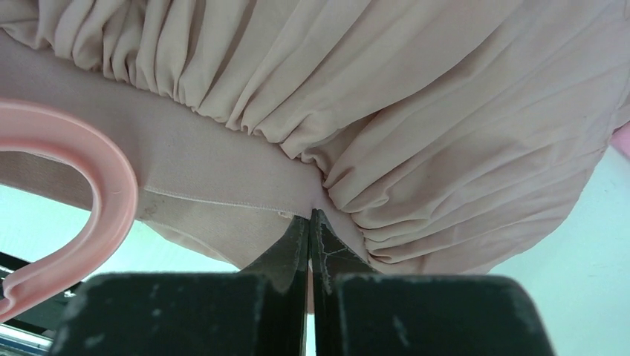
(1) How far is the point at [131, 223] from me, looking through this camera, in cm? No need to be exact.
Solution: 14 centimeters.
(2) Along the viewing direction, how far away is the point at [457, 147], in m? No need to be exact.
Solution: 0.19 meters.
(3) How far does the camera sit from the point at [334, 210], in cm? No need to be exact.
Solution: 18 centimeters.
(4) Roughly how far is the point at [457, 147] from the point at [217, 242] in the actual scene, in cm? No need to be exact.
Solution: 15 centimeters.
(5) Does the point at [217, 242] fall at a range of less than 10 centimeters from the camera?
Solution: No.
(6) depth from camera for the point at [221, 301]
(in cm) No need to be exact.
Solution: 3 centimeters.
